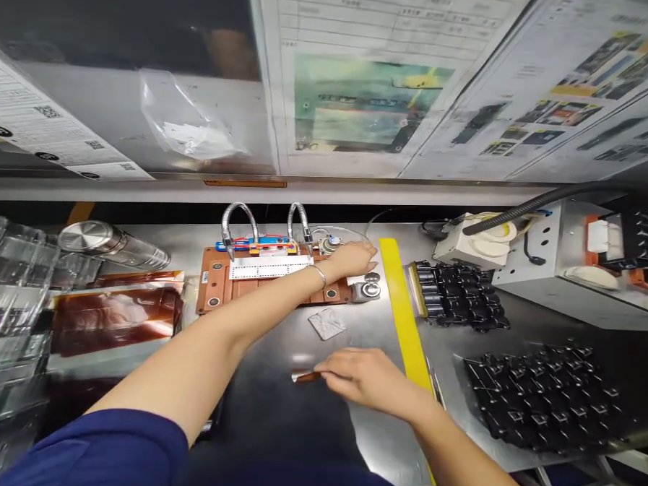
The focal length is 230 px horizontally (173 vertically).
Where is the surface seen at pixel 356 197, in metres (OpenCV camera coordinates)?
(0.084, -0.153, 0.580)

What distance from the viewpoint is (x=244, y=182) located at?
0.415 m

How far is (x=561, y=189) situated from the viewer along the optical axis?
1.566 feet

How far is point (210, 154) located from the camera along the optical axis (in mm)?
284

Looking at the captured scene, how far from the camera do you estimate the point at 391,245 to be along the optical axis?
2.084ft

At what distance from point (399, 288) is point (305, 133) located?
0.499 meters

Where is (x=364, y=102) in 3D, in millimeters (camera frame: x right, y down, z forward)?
(46, -212, 258)

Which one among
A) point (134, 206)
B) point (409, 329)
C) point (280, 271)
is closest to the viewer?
point (280, 271)

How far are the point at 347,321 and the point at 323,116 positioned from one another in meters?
0.518

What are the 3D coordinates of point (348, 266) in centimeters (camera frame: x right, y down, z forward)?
(4.4, 5.6, 40.5)

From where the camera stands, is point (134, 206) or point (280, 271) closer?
point (280, 271)

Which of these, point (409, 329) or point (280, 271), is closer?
point (280, 271)

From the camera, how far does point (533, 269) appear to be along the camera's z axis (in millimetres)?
510

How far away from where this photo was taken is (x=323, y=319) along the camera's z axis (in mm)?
501

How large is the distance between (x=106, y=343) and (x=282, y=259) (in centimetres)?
42.0

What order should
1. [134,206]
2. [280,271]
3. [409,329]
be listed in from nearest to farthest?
[280,271]
[409,329]
[134,206]

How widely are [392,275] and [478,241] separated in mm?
235

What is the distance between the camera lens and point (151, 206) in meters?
1.523

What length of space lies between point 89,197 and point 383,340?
82.1cm

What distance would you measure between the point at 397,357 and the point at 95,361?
582 mm

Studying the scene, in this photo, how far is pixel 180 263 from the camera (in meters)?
0.572

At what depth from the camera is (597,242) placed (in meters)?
0.469
